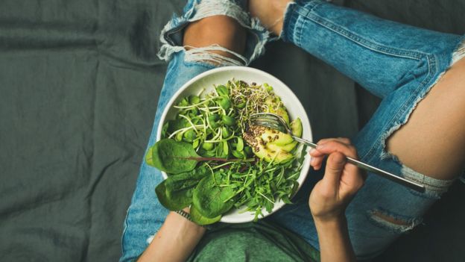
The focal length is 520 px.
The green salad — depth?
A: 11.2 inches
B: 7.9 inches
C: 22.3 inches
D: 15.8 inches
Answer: C
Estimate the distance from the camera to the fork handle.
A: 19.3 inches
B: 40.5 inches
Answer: A
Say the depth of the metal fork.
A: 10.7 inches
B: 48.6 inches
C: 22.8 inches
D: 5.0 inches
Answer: C
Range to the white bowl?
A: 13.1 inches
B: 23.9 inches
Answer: B
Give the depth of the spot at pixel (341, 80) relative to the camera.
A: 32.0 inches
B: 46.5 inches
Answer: A
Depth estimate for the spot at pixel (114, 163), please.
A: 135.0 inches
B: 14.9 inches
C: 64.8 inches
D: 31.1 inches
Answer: D
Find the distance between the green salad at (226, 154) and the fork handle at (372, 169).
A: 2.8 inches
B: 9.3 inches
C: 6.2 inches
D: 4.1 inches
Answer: C
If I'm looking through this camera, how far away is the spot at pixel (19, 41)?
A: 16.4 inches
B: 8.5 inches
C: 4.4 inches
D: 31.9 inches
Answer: D
